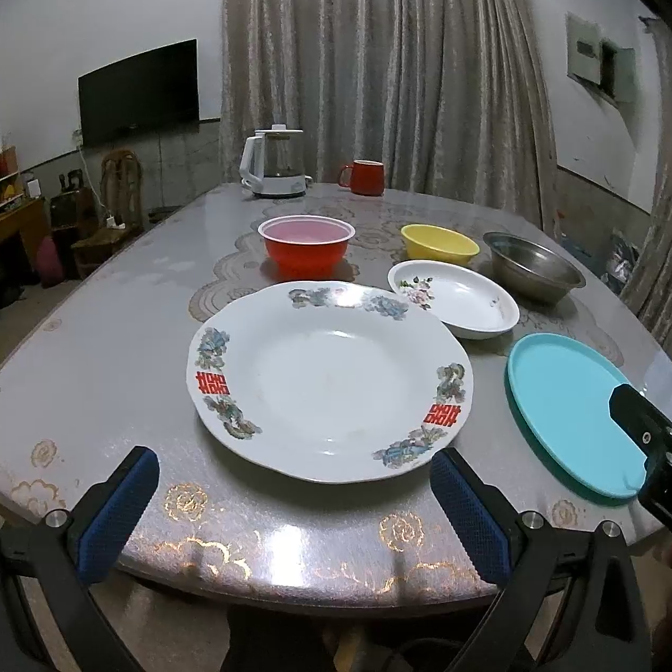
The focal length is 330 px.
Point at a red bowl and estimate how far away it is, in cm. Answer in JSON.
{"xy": [306, 245], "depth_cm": 34.8}
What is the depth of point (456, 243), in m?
0.437
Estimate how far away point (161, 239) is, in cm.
51.2
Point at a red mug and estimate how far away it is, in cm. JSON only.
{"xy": [368, 173], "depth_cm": 73.1}
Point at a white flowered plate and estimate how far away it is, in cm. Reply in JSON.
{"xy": [329, 380], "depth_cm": 24.1}
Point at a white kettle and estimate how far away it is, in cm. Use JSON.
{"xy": [273, 164], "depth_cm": 68.7}
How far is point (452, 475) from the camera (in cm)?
8.6
